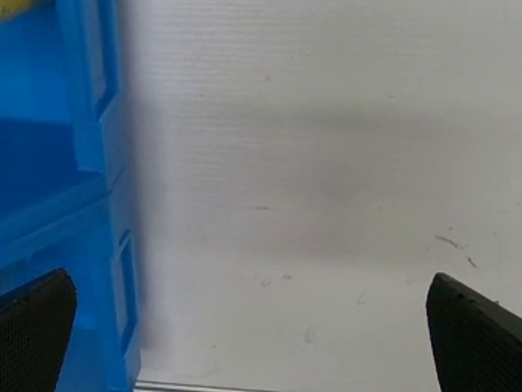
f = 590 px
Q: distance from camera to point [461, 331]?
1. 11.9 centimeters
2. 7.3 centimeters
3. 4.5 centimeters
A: 1. 11.9 centimeters
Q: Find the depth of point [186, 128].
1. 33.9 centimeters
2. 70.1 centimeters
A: 1. 33.9 centimeters
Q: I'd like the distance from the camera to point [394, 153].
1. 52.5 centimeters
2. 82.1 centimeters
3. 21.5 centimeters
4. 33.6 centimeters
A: 4. 33.6 centimeters
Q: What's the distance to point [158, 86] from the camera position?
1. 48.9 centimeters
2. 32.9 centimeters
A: 2. 32.9 centimeters
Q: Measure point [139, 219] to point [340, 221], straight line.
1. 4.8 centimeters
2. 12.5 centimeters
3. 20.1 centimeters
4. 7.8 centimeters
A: 2. 12.5 centimeters
